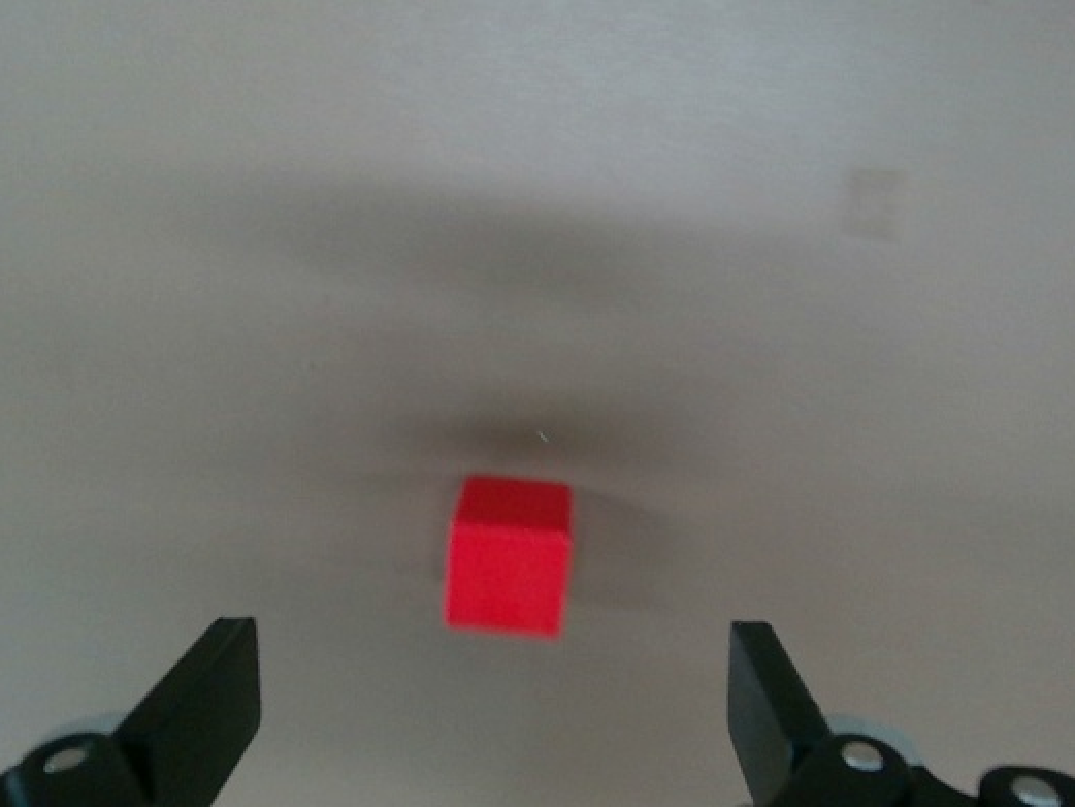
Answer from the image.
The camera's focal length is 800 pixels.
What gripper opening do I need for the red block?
around 0.048 m
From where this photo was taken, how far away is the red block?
around 0.323 m
